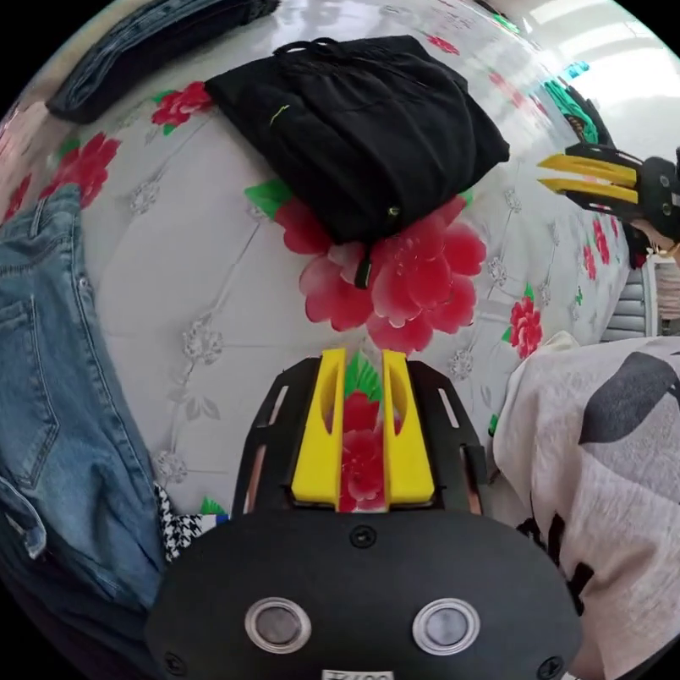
Quick one: depth of the spot at pixel <558, 260> (cm)? No need to be exact. Tell me briefly.
Answer: The camera is separated from the spot at pixel <558, 260> by 23 cm.
Quick one: depth of the spot at pixel <423, 342> (cm)? No need to be exact. Tell me briefly.
Answer: The camera is separated from the spot at pixel <423, 342> by 19 cm.
Quick one: depth of the spot at pixel <276, 476> (cm)? No need to be exact. Tell me briefly.
Answer: The camera is separated from the spot at pixel <276, 476> by 6 cm.
Quick one: depth of the spot at pixel <276, 200> (cm)? No need to be exact. Tell me briefly.
Answer: The camera is separated from the spot at pixel <276, 200> by 15 cm.
Quick one: depth of the spot at pixel <437, 234> (cm)? No need to be exact. Tell me briefly.
Answer: The camera is separated from the spot at pixel <437, 234> by 18 cm.
Quick one: depth of the spot at pixel <260, 482> (cm)? No need to be exact. Tell me briefly.
Answer: The camera is separated from the spot at pixel <260, 482> by 6 cm.
